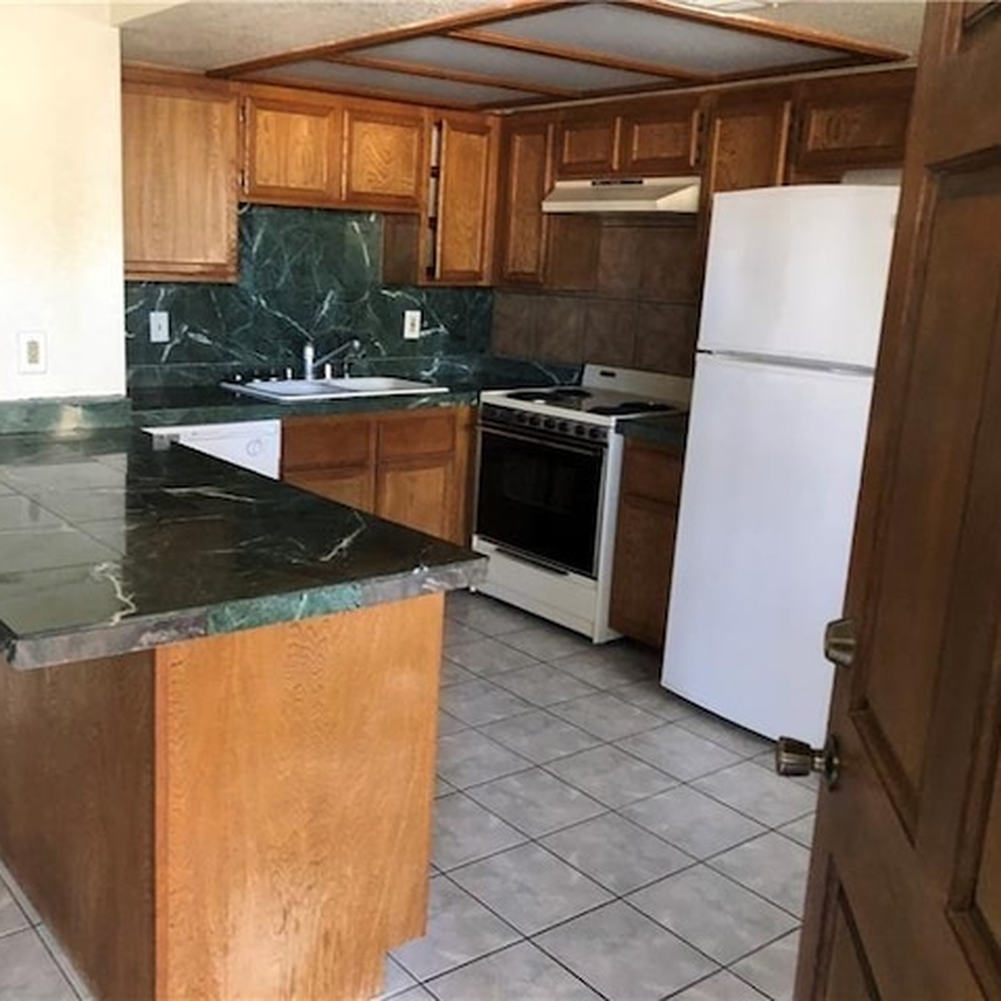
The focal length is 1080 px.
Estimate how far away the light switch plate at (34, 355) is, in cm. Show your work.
Endpoints: (32, 331), (32, 373)
Real span ≈ 12.7 cm
Span in the image = 373 − 331 = 42 px
Depth = focal length × real span ÷ span in the image = 1080 × 12.7 ÷ 42 = 326.6 cm
